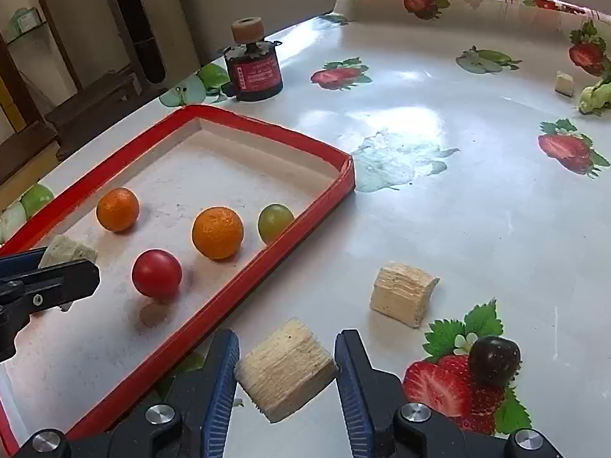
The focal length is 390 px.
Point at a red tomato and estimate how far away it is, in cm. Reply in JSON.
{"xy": [156, 272], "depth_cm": 23.2}
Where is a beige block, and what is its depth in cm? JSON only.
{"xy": [400, 295], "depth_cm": 19.4}
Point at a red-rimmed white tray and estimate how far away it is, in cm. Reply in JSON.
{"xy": [83, 365], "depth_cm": 22.0}
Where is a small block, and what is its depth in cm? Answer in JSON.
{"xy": [564, 82], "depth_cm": 32.4}
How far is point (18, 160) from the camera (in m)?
1.452
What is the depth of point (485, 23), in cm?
44.1
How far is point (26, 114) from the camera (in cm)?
163.2
